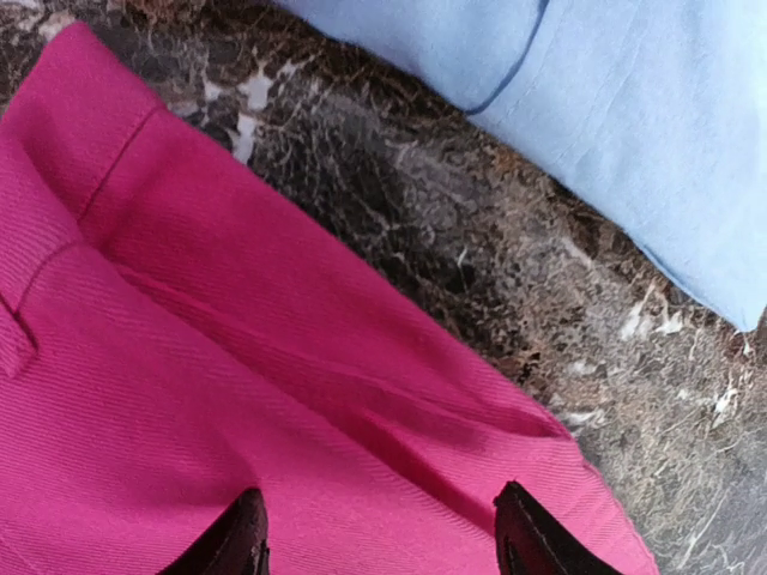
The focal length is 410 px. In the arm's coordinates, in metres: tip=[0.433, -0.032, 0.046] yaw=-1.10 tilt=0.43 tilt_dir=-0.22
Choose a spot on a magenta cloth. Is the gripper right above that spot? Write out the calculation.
Magenta cloth: pixel (200, 350)
Spot straight below the gripper: (372, 487)
Offset right in the picture ≈ -0.040 m
Offset up in the picture ≈ 0.041 m
Picture right, in the arm's axes = (cos(yaw), sin(yaw)) = (cos(-1.10), sin(-1.10)) = (0.454, -0.891)
Picture up, in the arm's axes = (-sin(yaw), cos(yaw)) = (0.891, 0.454)
Move = offset right × picture right + offset up × picture up = -0.040 × (0.454, -0.891) + 0.041 × (0.891, 0.454) = (0.018, 0.054) m
Goal = tip + move = (0.433, -0.032) + (0.018, 0.054) = (0.451, 0.022) m
Distance to move = √(0.018² + 0.054²) = 0.057 m
Lined up (within 0.02 m)? 0.057 ≥ 0.02, so no
